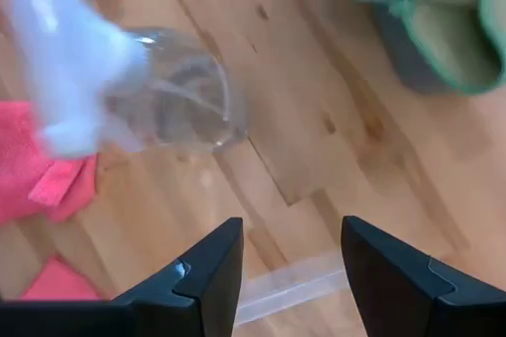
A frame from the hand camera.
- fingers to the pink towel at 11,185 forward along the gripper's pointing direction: 245 millimeters
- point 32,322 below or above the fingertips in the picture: below
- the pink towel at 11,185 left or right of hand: left
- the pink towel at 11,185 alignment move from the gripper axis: 305 millimeters to the left, 80 millimeters down
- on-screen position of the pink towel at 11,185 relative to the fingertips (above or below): above
